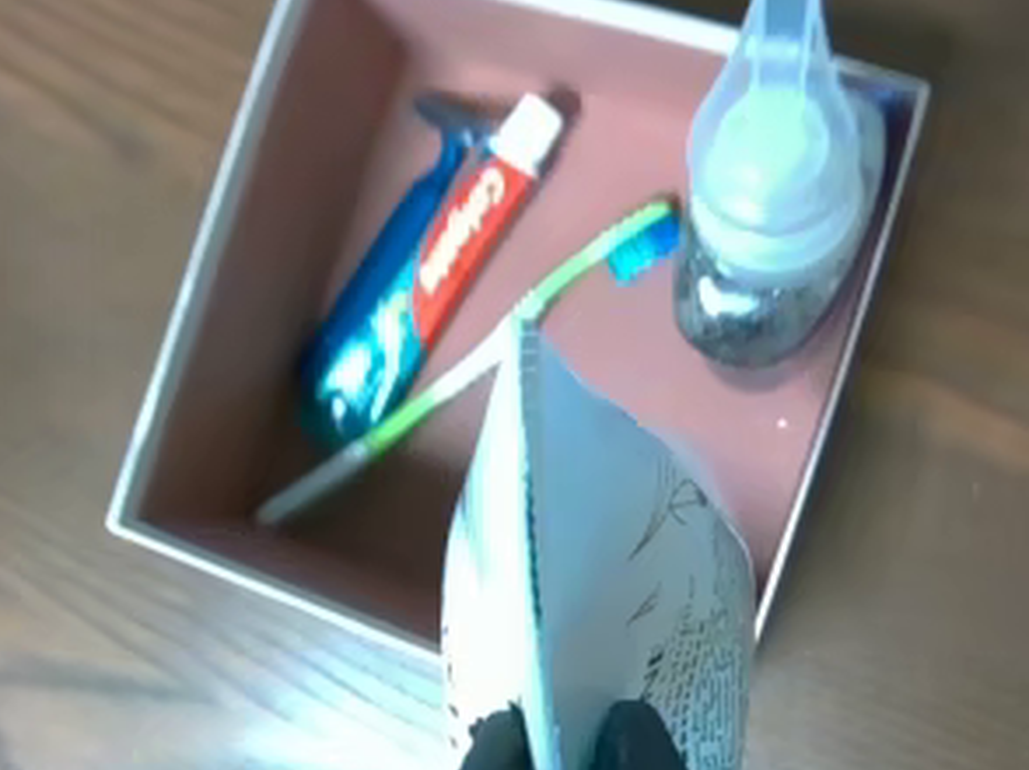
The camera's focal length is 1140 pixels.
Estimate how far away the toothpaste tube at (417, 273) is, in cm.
41.0
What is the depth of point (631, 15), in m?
0.324
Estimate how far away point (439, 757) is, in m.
0.407
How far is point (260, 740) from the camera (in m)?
0.421
